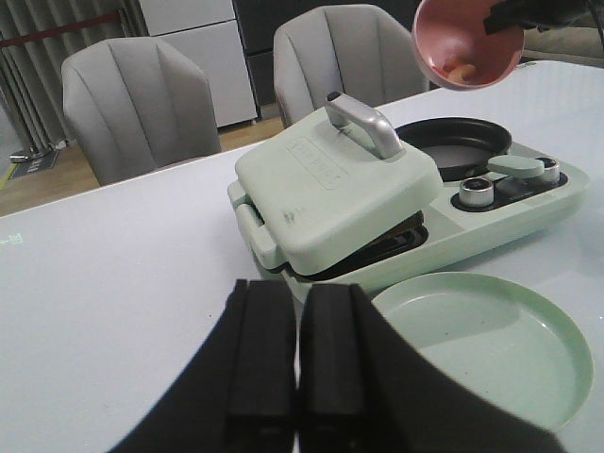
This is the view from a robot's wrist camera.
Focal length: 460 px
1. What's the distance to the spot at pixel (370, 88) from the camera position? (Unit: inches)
It's roughly 56.6 inches from the lens.
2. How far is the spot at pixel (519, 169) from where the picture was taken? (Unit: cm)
46.0 centimeters or so.
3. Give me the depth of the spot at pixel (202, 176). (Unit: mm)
About 836 millimeters from the camera.
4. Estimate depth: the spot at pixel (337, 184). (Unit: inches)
Roughly 17.8 inches from the viewpoint.
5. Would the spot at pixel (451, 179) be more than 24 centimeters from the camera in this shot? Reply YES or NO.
YES
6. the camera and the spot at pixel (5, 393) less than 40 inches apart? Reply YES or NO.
YES
